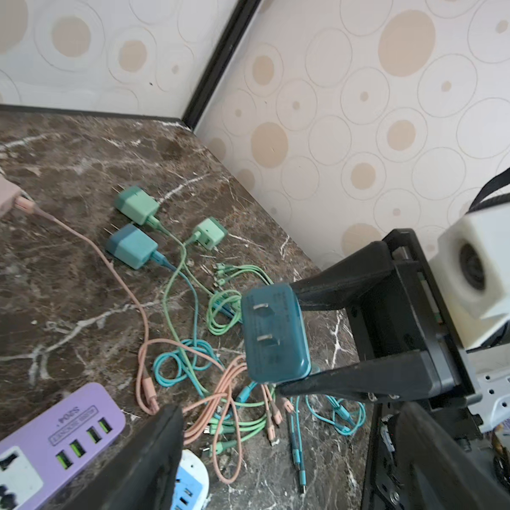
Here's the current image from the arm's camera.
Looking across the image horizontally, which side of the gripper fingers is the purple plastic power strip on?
left
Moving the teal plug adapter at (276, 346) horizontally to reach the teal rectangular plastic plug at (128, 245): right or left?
left
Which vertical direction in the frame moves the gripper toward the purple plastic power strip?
down
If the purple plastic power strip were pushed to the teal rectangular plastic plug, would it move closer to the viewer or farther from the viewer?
farther
